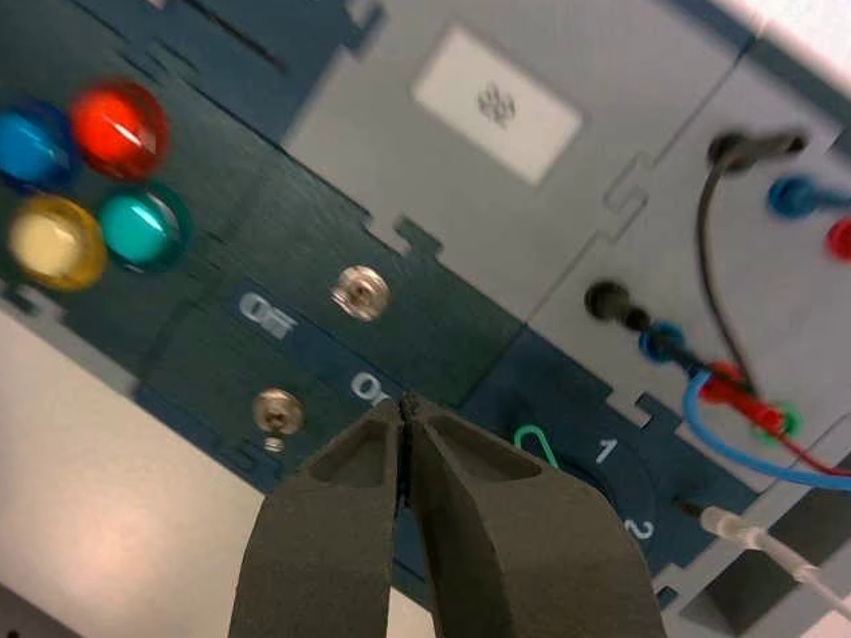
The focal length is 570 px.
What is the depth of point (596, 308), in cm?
18.4
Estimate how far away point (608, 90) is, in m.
0.173
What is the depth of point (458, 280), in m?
0.190
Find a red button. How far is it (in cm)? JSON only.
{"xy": [120, 120], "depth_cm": 18.4}
